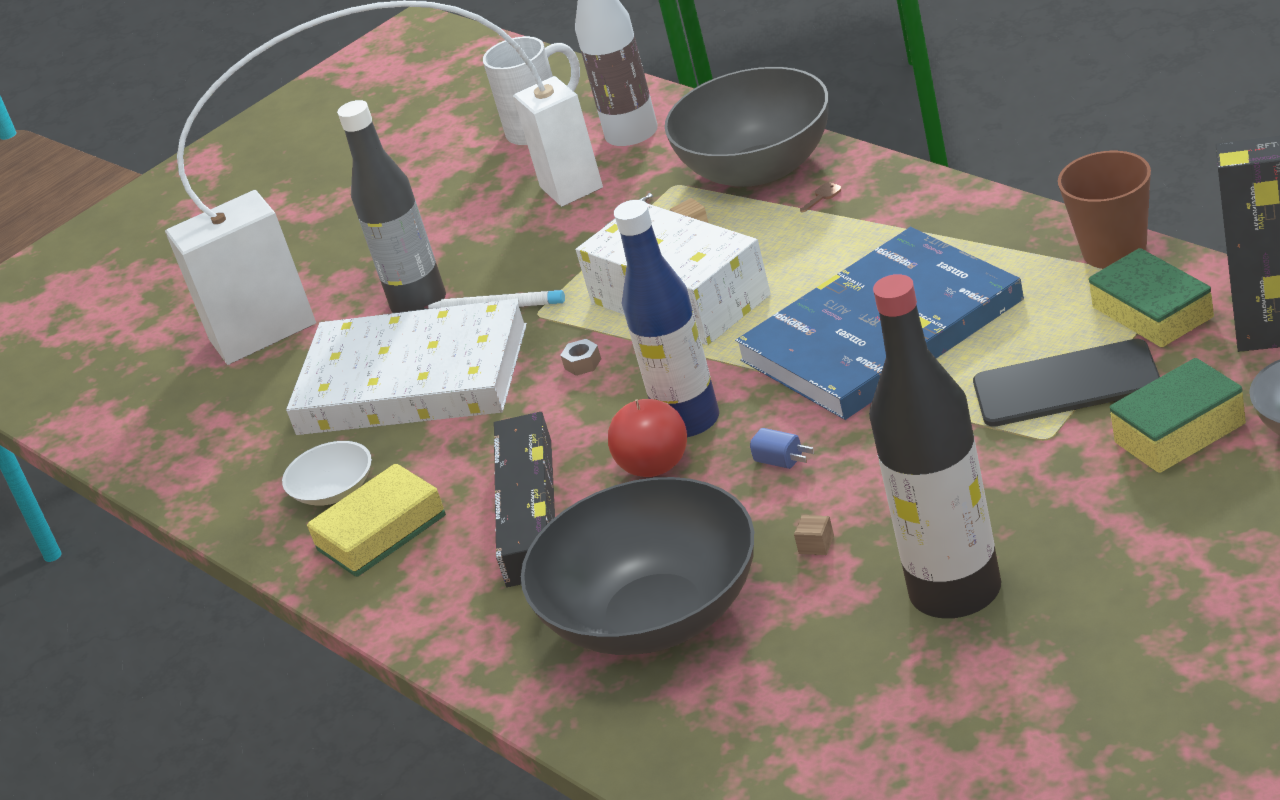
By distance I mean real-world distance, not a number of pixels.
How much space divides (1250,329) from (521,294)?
2.397 feet

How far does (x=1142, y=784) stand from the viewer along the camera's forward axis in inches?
70.70

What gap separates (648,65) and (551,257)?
2212 mm

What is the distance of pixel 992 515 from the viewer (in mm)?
2072

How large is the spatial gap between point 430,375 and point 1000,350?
21.43 inches

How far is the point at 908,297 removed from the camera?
183.1 cm

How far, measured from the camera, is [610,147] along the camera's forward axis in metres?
2.709

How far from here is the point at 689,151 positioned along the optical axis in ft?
8.280

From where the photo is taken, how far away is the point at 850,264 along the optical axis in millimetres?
2416

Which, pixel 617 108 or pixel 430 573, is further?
pixel 617 108

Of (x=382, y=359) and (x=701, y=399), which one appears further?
(x=382, y=359)

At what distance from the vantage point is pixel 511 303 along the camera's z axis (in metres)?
2.444

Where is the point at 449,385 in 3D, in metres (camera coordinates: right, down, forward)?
(-0.181, -0.014, 2.354)

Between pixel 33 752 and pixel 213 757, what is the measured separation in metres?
0.288

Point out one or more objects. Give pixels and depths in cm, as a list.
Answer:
- phone (1064, 382): 217.6 cm
- cup (1107, 204): 225.3 cm

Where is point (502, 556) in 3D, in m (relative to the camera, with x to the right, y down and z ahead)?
(-0.118, 0.134, 2.121)

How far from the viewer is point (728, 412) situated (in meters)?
2.272

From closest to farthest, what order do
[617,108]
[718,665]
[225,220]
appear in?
[718,665], [225,220], [617,108]
